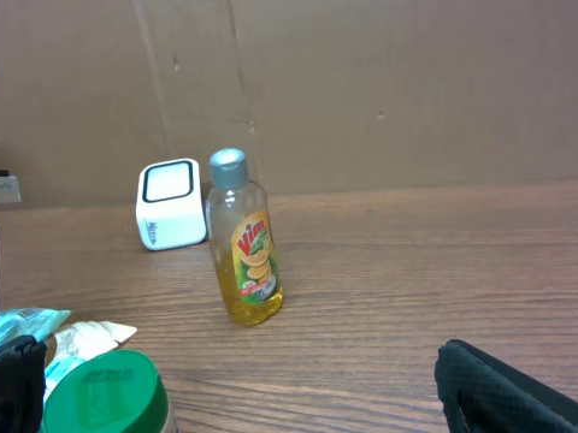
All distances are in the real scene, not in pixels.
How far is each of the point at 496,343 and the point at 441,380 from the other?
0.871 ft

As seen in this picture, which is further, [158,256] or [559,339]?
[158,256]

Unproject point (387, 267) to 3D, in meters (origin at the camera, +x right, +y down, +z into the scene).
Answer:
(0.104, 0.055, 0.433)

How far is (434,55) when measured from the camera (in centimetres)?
52.2

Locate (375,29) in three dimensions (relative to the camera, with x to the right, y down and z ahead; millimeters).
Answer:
(110, -243, 517)

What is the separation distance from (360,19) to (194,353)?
0.45 m

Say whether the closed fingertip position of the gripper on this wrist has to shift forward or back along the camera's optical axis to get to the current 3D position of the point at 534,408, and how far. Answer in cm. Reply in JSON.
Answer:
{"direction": "back", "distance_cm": 2.3}

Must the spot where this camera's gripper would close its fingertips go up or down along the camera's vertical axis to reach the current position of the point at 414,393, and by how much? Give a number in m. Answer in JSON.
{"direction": "down", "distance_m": 0.093}

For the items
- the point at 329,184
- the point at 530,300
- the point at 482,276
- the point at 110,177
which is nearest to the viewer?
the point at 530,300

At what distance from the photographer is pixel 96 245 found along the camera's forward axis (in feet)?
1.82

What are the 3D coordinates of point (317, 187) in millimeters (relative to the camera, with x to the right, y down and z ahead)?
(43, -47, 627)

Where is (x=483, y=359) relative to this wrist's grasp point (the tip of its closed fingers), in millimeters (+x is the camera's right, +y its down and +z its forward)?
(50, -5, -9)

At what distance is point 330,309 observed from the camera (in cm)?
38.1

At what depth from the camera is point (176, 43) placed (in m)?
0.56

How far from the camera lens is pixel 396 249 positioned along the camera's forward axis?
0.46 m

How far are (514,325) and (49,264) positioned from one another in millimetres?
555

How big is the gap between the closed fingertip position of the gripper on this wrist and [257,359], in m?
0.26

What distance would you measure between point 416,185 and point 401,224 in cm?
11.6

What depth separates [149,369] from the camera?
224 millimetres

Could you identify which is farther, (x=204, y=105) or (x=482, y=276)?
(x=204, y=105)

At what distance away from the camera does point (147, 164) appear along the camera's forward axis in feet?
2.15

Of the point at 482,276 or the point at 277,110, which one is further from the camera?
the point at 277,110

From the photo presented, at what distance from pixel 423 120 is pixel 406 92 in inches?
1.86

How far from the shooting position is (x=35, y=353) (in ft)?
0.26

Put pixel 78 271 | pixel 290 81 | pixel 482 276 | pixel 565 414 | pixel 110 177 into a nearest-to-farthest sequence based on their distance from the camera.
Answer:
pixel 565 414, pixel 482 276, pixel 78 271, pixel 290 81, pixel 110 177

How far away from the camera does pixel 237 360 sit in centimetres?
33.3
